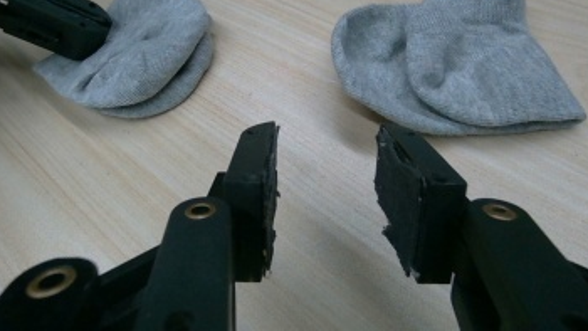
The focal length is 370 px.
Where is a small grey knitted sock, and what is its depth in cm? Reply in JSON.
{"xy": [128, 83], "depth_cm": 16.2}
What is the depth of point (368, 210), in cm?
13.6
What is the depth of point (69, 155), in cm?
16.4
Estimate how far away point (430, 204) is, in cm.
7.0
